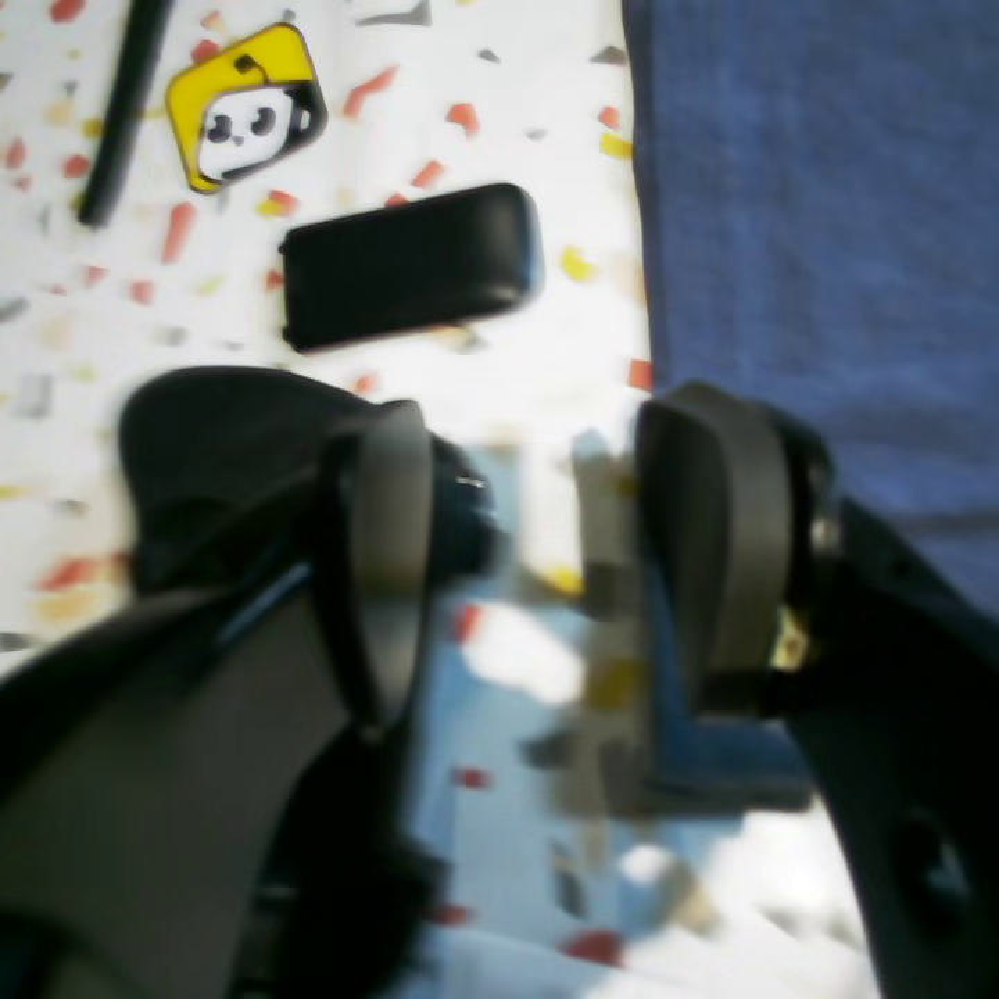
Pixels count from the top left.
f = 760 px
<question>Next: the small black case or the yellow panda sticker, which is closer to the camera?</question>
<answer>the small black case</answer>
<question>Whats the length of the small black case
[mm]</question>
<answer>75 mm</answer>
